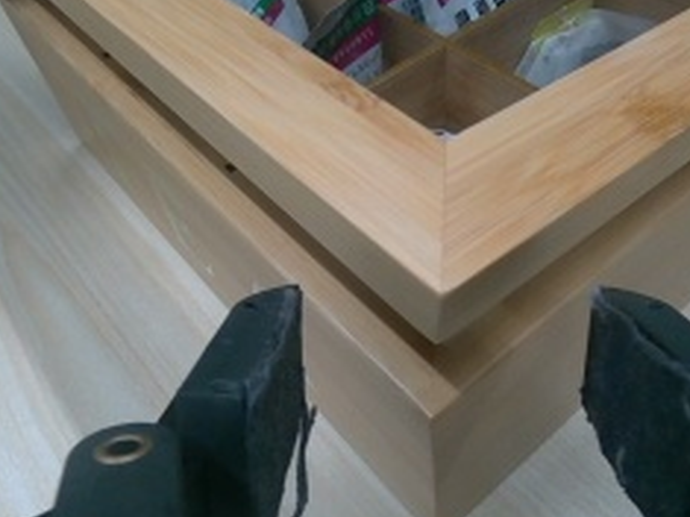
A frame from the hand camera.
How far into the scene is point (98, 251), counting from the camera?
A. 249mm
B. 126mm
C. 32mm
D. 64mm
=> A. 249mm
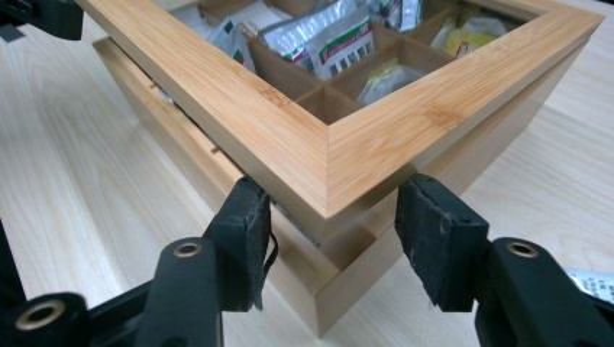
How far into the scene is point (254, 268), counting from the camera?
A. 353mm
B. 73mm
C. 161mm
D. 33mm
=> B. 73mm
